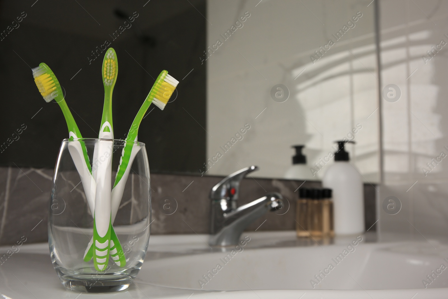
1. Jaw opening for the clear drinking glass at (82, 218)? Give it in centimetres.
8.6cm
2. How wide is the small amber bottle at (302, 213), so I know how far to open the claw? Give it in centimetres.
2.0cm
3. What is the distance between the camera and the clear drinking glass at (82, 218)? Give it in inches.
19.3in
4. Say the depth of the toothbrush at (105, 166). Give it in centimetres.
49.5cm
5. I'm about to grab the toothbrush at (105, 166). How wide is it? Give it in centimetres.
1.2cm
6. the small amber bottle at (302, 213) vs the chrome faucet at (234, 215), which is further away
the small amber bottle
